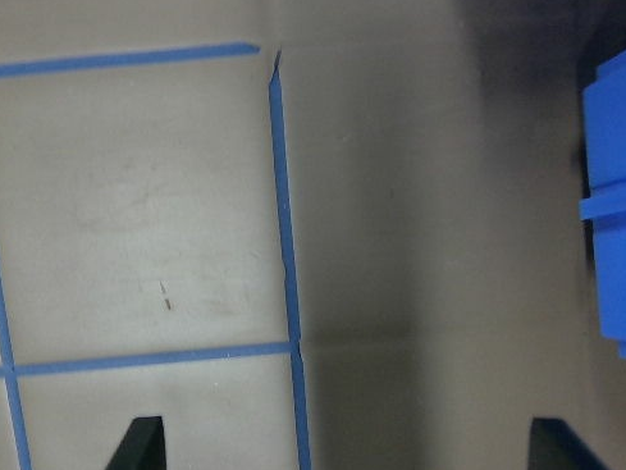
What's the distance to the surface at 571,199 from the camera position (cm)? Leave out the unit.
47.6
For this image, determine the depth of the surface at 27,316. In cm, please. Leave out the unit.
47.0
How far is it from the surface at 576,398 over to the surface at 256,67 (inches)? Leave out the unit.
14.7
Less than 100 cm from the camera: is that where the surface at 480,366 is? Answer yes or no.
yes
